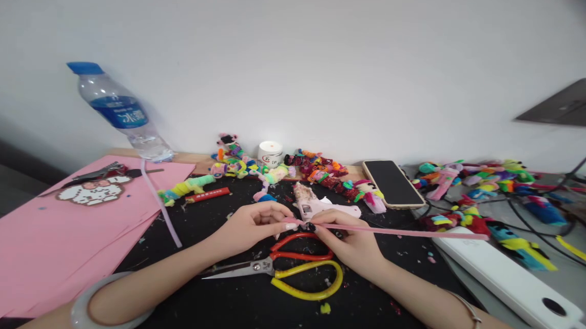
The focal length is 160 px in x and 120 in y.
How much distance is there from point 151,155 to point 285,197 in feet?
1.024

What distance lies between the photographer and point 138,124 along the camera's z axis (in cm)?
28.0

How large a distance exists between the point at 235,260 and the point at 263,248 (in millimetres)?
44

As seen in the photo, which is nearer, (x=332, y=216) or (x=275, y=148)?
(x=332, y=216)

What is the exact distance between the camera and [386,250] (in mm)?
266

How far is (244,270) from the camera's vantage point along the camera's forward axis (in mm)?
209

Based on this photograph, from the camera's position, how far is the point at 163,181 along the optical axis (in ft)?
1.053

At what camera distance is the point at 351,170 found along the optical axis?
0.441 m

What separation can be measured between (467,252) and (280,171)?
1.161ft

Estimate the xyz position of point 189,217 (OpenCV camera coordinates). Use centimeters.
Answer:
(-18.0, 12.3, 26.7)

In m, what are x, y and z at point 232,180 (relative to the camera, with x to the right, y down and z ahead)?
(-0.133, 0.047, 0.347)

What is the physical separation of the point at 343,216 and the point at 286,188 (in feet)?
0.532

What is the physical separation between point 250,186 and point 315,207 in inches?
5.78

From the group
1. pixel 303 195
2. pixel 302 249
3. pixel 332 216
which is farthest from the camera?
pixel 303 195

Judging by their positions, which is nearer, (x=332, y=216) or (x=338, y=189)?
(x=332, y=216)

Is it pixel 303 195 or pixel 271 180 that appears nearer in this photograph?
pixel 303 195

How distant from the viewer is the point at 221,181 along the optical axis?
33.8cm

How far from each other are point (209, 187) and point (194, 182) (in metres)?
0.036

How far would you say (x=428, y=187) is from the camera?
395 mm

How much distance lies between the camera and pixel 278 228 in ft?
0.702

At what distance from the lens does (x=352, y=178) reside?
1.356ft

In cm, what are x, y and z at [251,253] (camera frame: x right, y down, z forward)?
(-6.4, 18.2, 23.4)

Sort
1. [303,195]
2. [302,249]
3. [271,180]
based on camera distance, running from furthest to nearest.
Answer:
[271,180] > [303,195] > [302,249]
